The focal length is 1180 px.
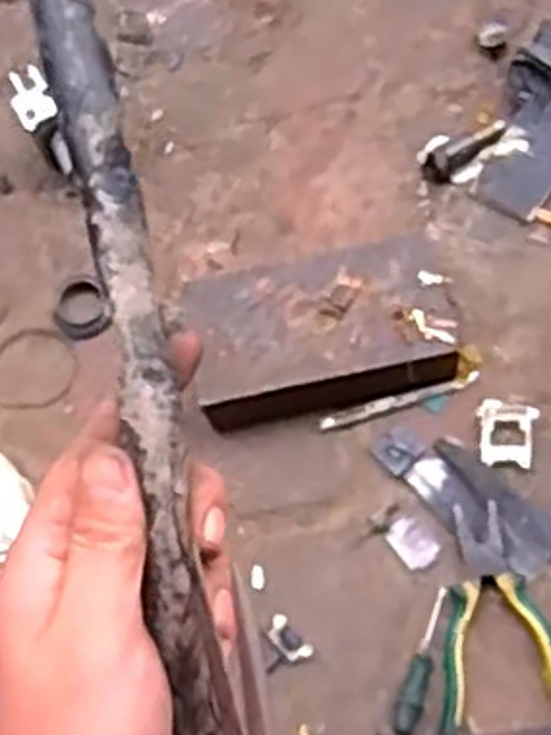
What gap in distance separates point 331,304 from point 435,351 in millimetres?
99

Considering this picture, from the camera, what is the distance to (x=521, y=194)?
41.48 inches

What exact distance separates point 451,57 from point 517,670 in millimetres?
567

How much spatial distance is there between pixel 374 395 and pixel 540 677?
0.264 meters

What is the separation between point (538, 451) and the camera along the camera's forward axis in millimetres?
974

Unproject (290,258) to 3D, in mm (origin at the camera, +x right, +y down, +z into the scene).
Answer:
(15, -98, 1075)

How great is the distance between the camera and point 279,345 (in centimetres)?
98.4

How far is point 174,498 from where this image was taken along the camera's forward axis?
34.0 cm

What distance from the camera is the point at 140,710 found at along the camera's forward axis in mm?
319

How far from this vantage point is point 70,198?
113.2 cm

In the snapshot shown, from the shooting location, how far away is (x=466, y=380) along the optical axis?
1008 mm

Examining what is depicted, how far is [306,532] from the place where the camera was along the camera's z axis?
980mm

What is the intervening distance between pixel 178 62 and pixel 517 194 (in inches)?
14.00

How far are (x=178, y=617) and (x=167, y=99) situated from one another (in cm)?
87.8

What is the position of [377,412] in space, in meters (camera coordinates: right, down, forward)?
(0.089, 0.040, 1.012)

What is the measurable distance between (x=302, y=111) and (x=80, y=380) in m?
0.330

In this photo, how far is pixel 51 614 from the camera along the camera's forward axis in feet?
1.073

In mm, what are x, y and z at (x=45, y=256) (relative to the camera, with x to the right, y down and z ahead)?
(-214, -103, 1118)
